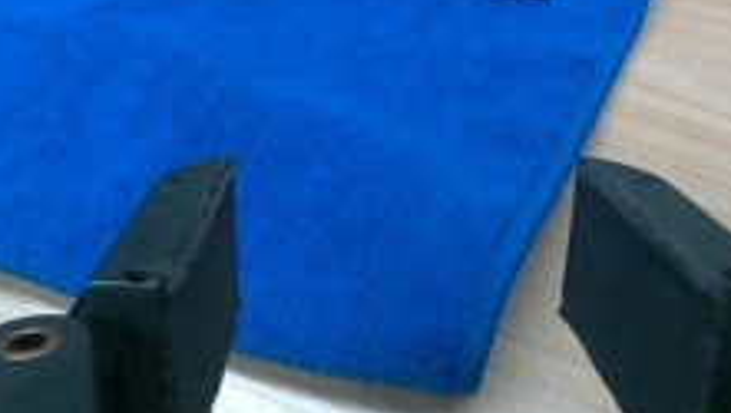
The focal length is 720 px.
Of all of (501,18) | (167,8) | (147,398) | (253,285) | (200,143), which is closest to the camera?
(147,398)

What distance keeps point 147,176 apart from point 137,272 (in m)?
0.134

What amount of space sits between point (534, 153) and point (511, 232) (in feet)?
0.092

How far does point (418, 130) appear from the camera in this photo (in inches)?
7.99

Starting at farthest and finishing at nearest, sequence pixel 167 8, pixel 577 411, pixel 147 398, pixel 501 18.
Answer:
pixel 167 8 → pixel 501 18 → pixel 577 411 → pixel 147 398

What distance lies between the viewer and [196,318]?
81mm

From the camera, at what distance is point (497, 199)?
0.607 ft

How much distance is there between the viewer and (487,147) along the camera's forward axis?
19.6 centimetres

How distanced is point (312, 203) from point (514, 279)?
5.5 cm

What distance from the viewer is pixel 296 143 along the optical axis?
20.4 cm

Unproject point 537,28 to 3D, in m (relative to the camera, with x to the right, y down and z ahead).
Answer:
(0.054, -0.056, 0.225)

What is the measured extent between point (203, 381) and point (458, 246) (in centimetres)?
10.2

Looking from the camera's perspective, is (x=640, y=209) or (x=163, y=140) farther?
(x=163, y=140)

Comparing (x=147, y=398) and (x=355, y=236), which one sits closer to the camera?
(x=147, y=398)

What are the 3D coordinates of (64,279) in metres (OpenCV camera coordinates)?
(-0.077, 0.019, 0.183)

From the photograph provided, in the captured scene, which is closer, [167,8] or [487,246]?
[487,246]

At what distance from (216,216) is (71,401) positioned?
0.033m

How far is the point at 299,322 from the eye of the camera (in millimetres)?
168

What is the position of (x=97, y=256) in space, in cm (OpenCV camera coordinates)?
(-7.0, 1.3, 18.6)

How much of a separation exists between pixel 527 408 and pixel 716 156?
0.288 feet

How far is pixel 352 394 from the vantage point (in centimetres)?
16.1

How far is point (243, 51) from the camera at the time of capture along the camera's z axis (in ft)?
0.757

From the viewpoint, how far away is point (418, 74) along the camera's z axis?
8.54 inches
